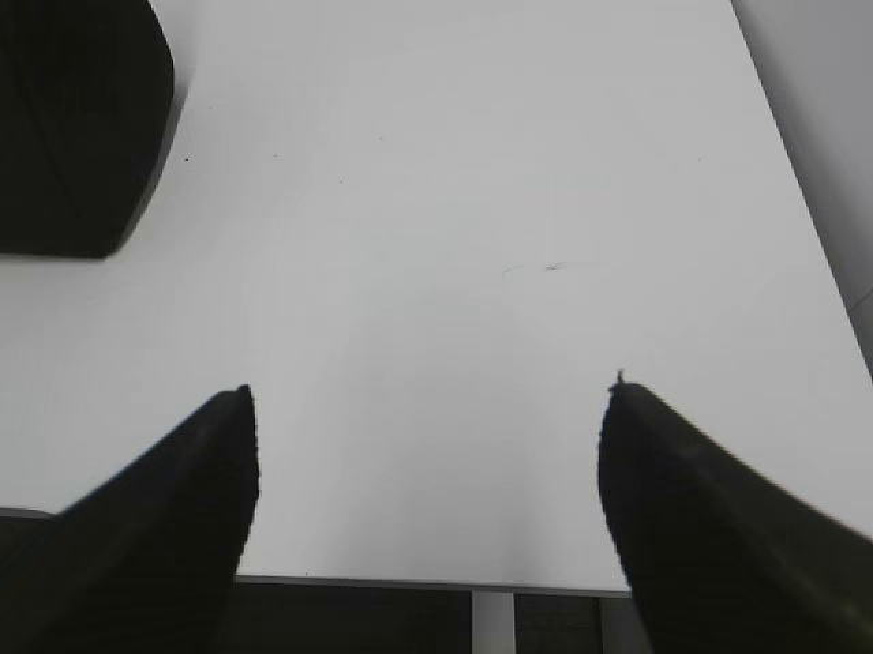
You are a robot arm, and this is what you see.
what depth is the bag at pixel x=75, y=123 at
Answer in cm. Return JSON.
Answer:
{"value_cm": 32.3}
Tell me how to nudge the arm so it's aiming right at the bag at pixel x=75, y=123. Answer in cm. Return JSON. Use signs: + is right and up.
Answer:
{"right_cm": -16.6, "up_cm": 1.8}
